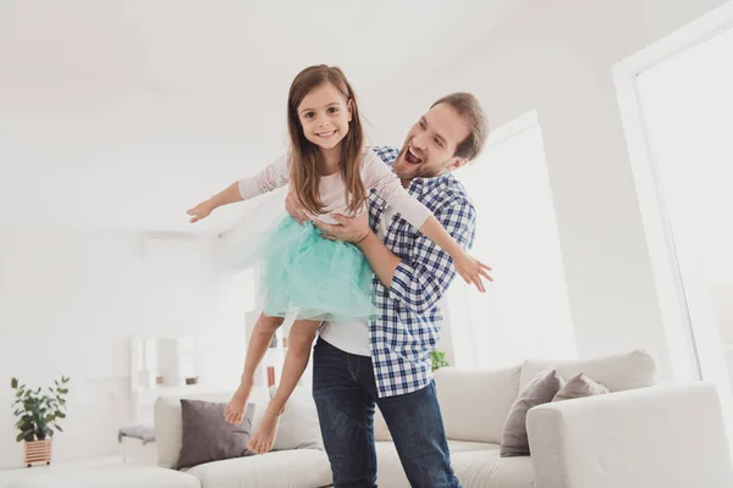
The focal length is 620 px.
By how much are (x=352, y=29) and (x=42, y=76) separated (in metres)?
2.12

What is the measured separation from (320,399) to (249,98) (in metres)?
3.74

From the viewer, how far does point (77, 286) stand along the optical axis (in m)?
7.71

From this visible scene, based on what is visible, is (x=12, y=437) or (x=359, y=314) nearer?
(x=359, y=314)

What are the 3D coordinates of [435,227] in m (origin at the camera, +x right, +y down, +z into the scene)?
(0.14, -0.03, 1.26)

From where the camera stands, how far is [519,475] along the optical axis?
7.48 feet

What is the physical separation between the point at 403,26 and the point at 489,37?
0.60 meters

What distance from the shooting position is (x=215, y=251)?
866cm

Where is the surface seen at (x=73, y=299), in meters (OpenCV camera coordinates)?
(-3.64, 0.69, 7.65)

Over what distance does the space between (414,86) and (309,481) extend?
9.67 ft

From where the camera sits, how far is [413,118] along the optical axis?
15.7 ft

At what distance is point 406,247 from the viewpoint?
54.3 inches

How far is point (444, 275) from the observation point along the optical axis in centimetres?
128

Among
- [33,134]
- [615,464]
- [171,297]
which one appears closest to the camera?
[615,464]

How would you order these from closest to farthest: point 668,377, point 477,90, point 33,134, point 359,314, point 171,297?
point 359,314 → point 668,377 → point 477,90 → point 33,134 → point 171,297

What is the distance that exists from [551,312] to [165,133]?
11.2 feet

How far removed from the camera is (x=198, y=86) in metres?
4.43

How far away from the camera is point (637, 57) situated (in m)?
3.10

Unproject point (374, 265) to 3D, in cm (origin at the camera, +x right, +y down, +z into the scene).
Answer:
(2, 5, 133)

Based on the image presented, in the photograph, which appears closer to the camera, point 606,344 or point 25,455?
point 606,344

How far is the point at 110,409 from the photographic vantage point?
751 centimetres

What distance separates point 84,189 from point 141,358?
2493 mm
